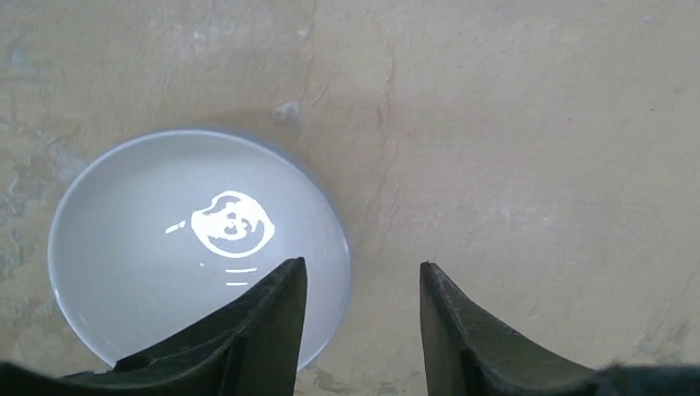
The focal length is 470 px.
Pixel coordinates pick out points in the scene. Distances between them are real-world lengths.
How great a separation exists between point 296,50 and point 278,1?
0.076 ft

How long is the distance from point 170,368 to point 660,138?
0.273 meters

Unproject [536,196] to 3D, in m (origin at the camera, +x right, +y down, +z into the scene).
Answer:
(0.105, -0.001, 0.257)

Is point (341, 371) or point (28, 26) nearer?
point (28, 26)

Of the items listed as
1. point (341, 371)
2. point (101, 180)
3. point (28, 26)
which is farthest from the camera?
point (341, 371)

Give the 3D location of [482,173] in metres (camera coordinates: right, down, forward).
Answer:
(0.072, -0.013, 0.251)

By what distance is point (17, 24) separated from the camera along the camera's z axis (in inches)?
8.73

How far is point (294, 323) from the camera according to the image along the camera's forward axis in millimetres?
128

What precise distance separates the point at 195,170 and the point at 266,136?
0.040 metres

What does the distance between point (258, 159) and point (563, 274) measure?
19.0 cm

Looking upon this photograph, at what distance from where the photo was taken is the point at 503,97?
0.238m

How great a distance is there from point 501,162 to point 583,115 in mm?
50

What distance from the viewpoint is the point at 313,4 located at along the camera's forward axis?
222 mm

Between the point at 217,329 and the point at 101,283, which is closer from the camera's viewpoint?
the point at 217,329

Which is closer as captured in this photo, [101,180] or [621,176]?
[101,180]

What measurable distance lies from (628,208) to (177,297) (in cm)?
25.9

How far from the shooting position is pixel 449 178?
252mm

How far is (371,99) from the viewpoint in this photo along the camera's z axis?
0.778ft

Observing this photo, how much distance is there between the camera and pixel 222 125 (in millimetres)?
239

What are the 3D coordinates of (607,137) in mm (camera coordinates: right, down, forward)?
(142, -33, 247)

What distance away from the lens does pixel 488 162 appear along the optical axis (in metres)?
0.250

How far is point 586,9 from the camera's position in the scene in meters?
0.225

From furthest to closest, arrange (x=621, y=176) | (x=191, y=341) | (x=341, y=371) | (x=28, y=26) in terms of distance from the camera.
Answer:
(x=341, y=371) → (x=621, y=176) → (x=28, y=26) → (x=191, y=341)
